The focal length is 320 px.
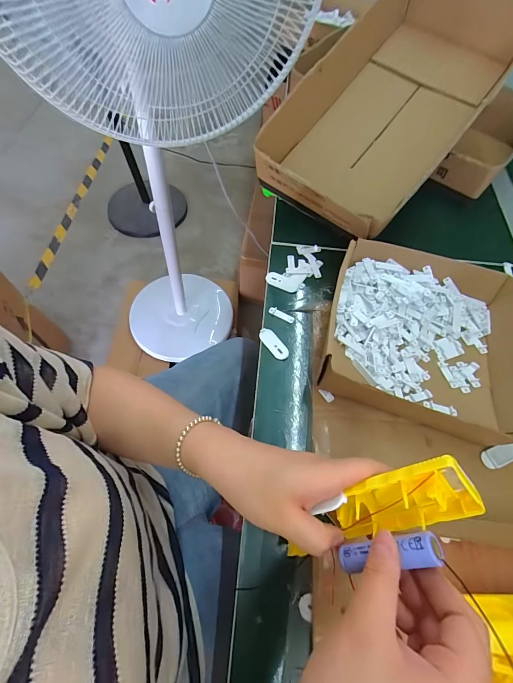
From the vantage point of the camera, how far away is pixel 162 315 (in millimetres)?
1098

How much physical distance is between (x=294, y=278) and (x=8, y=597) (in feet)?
1.38

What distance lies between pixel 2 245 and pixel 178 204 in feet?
2.68

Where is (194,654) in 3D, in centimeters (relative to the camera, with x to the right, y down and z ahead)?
(-6.7, 34.0, 34.5)

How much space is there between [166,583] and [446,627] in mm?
265

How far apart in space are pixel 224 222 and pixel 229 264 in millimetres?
216

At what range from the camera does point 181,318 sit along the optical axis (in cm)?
111.7

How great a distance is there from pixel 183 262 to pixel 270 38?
105.5 centimetres

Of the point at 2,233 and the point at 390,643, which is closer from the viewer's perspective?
the point at 390,643

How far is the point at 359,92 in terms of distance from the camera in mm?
543

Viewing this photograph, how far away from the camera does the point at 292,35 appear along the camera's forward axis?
0.42 m

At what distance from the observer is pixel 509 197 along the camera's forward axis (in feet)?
1.88

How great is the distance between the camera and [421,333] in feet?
1.36

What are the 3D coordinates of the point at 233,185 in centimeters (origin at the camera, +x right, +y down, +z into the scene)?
(-10.5, -69.8, 141.9)

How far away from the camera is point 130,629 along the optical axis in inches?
8.00

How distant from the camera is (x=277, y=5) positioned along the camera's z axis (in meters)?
0.37

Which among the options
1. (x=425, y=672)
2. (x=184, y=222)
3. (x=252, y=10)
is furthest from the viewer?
(x=184, y=222)

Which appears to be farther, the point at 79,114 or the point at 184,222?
the point at 184,222

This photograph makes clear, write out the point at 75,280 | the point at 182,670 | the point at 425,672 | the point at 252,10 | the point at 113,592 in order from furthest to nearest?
the point at 75,280 > the point at 252,10 > the point at 182,670 > the point at 113,592 > the point at 425,672

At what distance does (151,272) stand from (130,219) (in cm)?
26.0

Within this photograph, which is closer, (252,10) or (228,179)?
(252,10)

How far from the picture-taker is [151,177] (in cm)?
67.0

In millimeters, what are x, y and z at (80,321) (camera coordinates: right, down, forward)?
(-681, -79, 1233)
